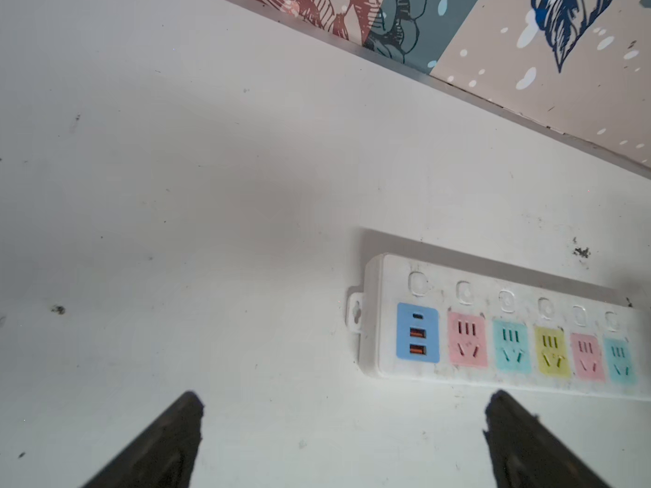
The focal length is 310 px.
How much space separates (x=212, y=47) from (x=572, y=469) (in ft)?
1.022

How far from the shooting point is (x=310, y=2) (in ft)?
1.015

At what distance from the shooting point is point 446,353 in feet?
0.713

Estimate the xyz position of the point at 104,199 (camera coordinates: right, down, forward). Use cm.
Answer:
(-13.9, -2.7, 20.5)

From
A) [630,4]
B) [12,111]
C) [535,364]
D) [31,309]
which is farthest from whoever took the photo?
[630,4]

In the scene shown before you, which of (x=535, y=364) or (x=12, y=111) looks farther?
(x=535, y=364)

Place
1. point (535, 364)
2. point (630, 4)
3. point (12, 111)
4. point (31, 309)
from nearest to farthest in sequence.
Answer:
point (31, 309) < point (12, 111) < point (535, 364) < point (630, 4)

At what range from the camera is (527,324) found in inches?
9.72

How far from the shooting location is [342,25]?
1.074 ft

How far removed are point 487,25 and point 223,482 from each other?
428 millimetres

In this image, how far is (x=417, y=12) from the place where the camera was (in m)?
0.308

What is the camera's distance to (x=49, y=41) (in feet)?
0.720

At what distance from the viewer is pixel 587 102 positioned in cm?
37.8

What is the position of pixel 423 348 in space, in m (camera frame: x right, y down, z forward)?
(0.068, 0.066, 0.214)

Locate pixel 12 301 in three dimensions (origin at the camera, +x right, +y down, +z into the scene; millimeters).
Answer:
(-167, 28, 179)

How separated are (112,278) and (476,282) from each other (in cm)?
25.0

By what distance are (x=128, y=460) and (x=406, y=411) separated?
0.199 m

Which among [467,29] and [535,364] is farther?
[467,29]

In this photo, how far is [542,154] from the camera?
36.3cm

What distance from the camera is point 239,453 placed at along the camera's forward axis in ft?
0.631

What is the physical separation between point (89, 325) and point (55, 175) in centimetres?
9.0

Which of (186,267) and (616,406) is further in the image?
(616,406)

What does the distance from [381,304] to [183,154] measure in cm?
17.1
